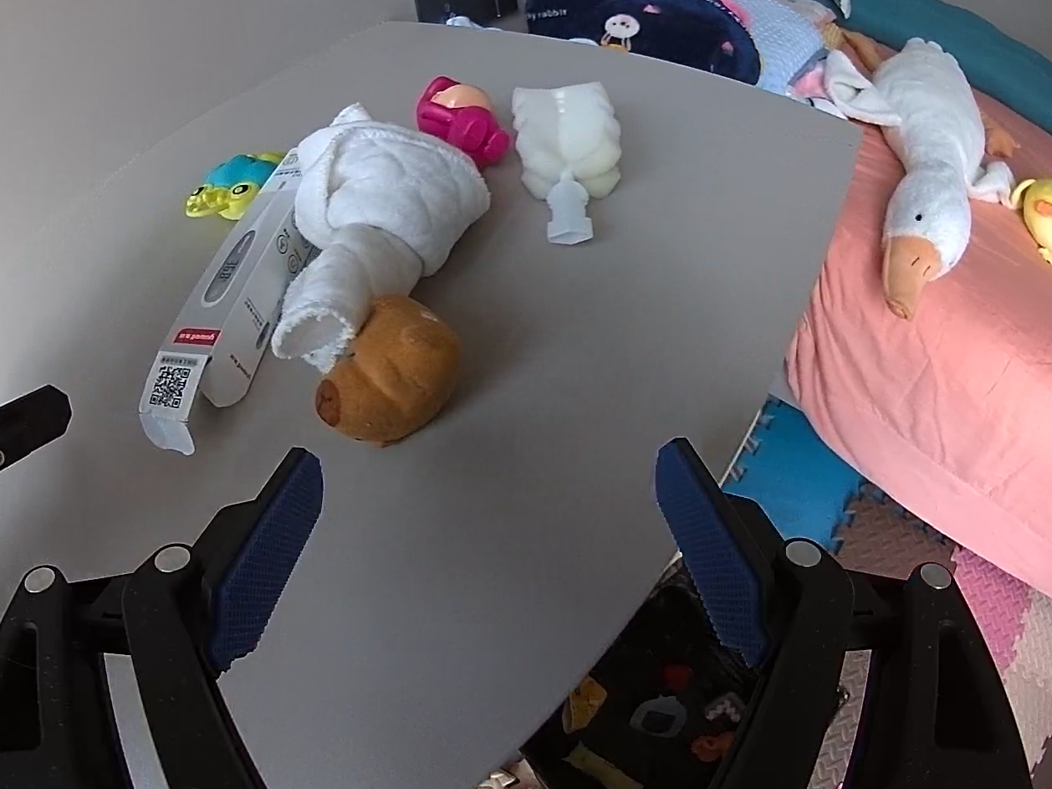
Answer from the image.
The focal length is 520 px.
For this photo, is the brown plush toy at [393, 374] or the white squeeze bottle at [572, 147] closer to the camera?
The brown plush toy.
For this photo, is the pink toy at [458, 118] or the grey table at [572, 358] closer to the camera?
The grey table.
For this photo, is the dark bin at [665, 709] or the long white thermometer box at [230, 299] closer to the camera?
The long white thermometer box.
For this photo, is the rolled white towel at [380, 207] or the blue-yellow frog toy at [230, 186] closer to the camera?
The rolled white towel.
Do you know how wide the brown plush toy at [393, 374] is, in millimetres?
33 millimetres.
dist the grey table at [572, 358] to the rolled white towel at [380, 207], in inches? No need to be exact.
3 inches.
